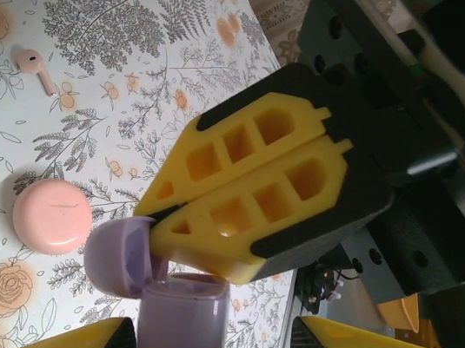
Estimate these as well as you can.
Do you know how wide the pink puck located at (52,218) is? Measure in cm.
Something like 4.7 centimeters.
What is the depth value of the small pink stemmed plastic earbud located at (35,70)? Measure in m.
Around 0.230 meters.
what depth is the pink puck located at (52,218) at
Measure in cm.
Estimated at 20.7 centimeters.
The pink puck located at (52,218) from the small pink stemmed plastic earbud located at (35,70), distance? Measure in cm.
10.6 centimeters
